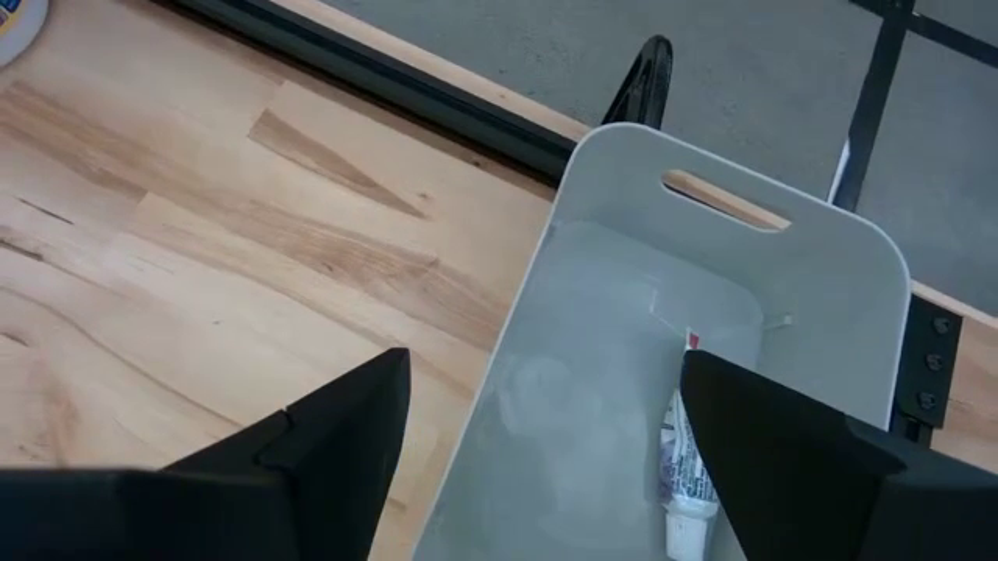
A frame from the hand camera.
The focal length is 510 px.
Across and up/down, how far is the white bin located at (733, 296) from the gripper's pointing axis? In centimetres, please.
11.3 centimetres to the right, 4.4 centimetres down
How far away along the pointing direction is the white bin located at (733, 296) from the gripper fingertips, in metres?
0.151 metres
